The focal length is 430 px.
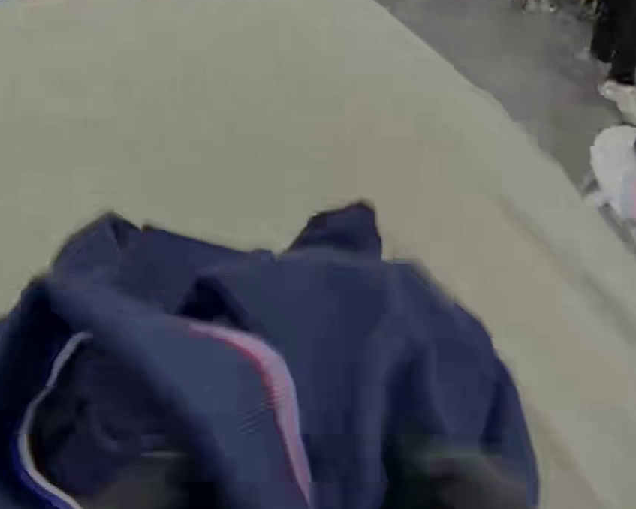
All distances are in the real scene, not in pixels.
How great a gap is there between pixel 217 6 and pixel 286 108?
0.26 meters

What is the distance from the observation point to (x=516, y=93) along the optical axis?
1464mm

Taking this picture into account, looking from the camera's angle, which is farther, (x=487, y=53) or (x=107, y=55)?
(x=487, y=53)

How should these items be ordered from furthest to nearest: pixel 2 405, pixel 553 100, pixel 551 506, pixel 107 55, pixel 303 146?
pixel 553 100
pixel 107 55
pixel 303 146
pixel 551 506
pixel 2 405

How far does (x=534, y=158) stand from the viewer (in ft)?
1.18

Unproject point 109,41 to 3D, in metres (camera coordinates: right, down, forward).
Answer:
(-0.233, -0.237, 0.401)

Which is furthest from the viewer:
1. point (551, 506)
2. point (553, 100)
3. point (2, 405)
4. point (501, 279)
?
point (553, 100)

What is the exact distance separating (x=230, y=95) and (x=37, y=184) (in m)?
0.18

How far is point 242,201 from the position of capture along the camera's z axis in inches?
10.85

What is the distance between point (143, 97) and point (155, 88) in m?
0.02

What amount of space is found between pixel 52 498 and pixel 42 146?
26.7cm

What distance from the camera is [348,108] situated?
36.0 centimetres

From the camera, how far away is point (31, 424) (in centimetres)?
13.6

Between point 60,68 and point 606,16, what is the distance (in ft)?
7.46

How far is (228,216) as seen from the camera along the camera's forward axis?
0.27m

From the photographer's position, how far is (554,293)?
264 mm

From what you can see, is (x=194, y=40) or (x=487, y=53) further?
(x=487, y=53)

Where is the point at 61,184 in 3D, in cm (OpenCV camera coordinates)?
(-18.1, -4.9, 26.4)

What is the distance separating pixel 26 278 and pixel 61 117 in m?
0.17

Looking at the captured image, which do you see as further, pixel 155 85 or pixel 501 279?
pixel 155 85

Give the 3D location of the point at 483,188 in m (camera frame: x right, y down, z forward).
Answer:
(0.131, -0.051, 0.319)

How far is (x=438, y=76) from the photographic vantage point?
0.43 meters

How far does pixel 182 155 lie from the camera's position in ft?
0.97
